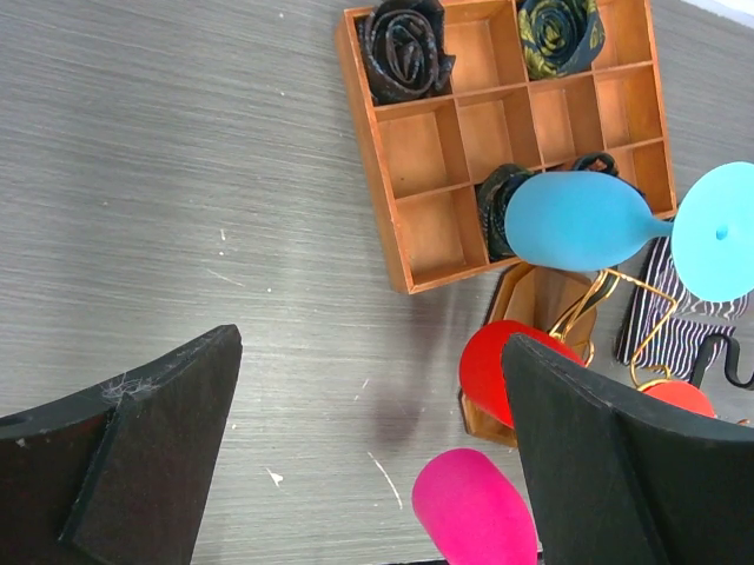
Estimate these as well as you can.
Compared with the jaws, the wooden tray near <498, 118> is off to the right.
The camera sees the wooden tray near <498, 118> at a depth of 50 cm.
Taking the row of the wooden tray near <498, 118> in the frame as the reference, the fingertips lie below it.
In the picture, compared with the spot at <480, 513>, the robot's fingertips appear higher.
